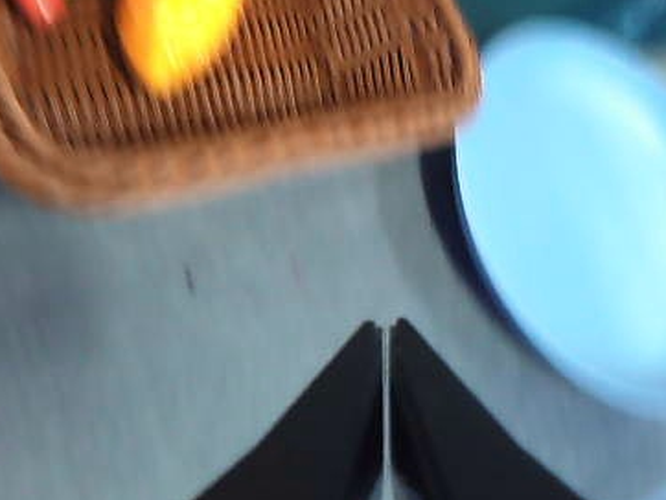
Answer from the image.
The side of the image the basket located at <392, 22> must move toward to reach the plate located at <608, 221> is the right.
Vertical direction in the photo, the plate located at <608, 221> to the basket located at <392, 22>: up.
